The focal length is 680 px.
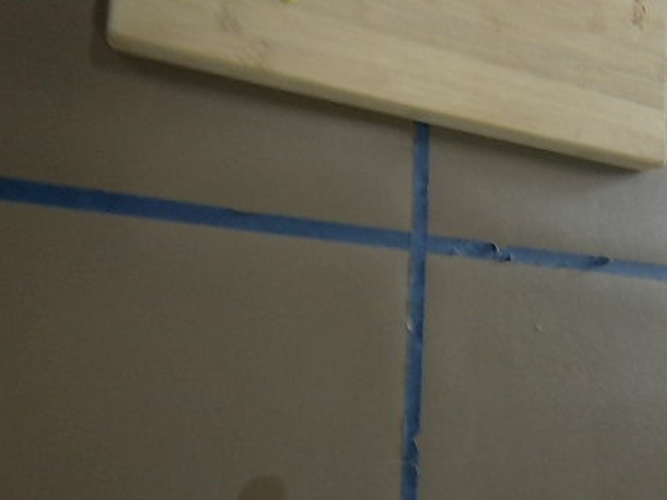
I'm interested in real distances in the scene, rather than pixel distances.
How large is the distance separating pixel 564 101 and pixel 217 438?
27.2cm

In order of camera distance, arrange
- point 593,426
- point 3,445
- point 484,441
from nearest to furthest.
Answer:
point 3,445 → point 484,441 → point 593,426

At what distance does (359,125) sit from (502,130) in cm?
8.3

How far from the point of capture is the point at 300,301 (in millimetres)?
347

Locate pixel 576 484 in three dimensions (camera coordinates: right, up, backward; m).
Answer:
(0.144, -0.140, -0.393)

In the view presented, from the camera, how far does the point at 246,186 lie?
34.2 cm

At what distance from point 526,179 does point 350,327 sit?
14.3cm

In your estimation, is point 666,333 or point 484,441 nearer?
point 484,441

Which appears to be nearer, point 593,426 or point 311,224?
point 311,224

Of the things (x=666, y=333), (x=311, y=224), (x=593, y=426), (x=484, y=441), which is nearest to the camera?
(x=311, y=224)

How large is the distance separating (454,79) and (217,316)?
180 millimetres

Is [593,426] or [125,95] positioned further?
[593,426]

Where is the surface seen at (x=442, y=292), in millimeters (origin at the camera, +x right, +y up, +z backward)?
(61, -24, -375)

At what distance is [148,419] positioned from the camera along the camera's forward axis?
0.319m

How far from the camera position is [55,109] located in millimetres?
316

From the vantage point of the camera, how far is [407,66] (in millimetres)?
361

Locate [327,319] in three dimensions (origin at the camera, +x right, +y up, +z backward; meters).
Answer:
(-0.003, -0.036, -0.351)

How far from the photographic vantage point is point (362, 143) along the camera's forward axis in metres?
0.366

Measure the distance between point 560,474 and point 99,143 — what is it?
31.0 cm

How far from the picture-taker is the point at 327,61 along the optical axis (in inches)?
13.58

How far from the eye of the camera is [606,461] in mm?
402

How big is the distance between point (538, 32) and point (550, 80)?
0.029m

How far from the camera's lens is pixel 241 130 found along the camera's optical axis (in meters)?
0.344
